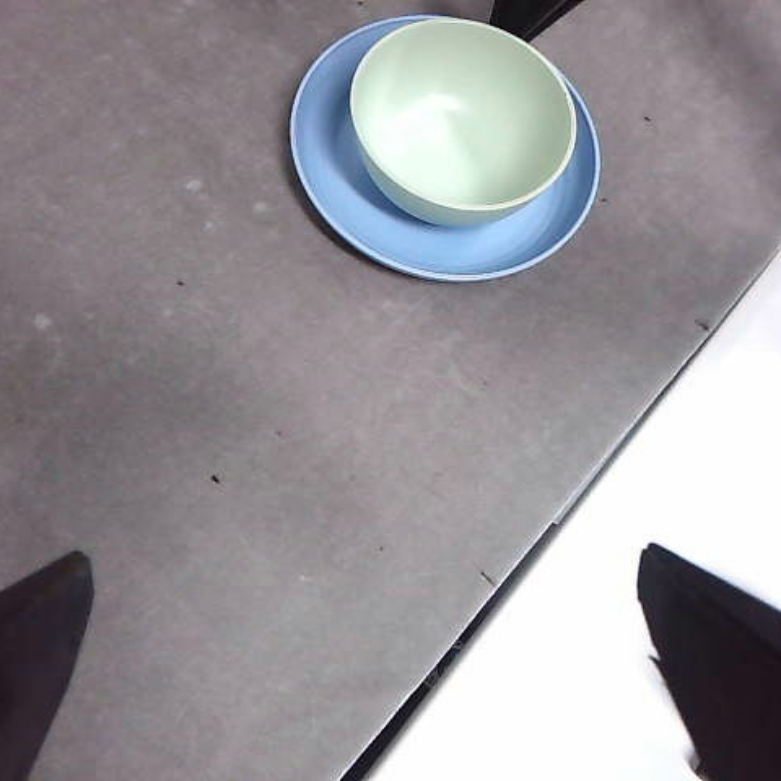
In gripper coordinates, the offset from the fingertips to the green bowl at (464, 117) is 6.3 centimetres right, 6.9 centimetres up and 42.5 centimetres forward.
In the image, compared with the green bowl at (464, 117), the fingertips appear lower.
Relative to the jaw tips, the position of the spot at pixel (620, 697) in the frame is lower.
